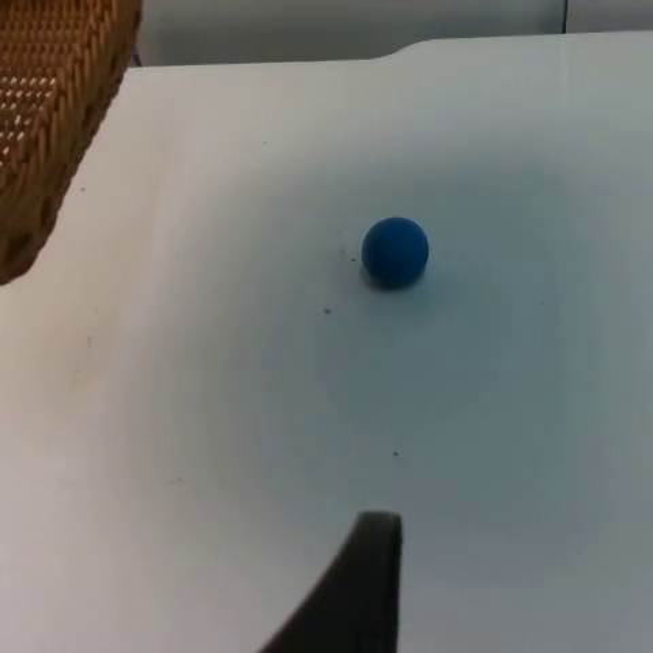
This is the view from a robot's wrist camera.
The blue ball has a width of 1.6 inches.
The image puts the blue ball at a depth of 19.7 inches.
